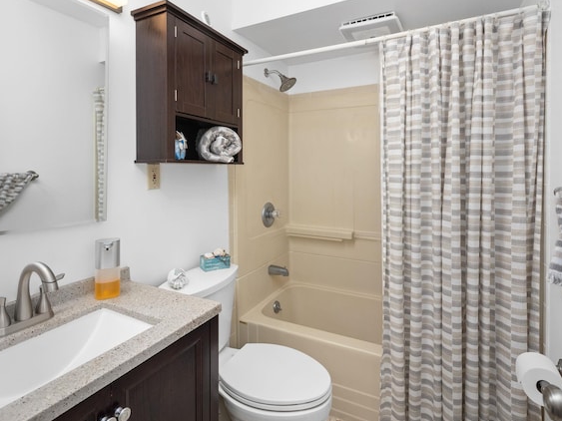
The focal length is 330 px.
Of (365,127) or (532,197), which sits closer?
(532,197)

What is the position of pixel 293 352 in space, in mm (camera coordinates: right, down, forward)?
(63, 693, 1602)

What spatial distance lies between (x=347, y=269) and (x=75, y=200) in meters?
1.93

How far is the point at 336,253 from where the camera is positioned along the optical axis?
2.60 m

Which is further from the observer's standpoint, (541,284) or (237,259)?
(237,259)

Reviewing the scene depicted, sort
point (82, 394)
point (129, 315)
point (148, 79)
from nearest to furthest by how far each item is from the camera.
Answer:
point (82, 394), point (129, 315), point (148, 79)

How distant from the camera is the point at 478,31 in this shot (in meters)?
1.43

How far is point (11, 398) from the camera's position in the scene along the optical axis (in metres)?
0.83

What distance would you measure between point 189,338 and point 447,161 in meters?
1.31

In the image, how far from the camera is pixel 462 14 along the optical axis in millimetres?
1813

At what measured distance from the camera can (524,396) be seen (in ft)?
4.50

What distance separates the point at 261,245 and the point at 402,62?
143 centimetres

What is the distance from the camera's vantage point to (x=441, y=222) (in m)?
1.52

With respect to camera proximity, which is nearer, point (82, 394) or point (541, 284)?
point (82, 394)

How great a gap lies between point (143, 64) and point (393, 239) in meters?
1.35

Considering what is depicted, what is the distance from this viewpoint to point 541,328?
142 cm

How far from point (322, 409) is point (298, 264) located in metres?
1.47

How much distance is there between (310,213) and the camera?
2.67 m

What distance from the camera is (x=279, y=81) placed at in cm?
244

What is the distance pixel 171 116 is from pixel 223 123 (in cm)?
33

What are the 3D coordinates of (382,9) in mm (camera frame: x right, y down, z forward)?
(540, -1066, 1744)

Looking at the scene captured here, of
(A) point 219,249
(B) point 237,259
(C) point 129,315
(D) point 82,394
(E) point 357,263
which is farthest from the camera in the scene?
(E) point 357,263

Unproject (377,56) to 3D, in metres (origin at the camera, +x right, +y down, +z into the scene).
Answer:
(0.68, -1.08, 2.31)
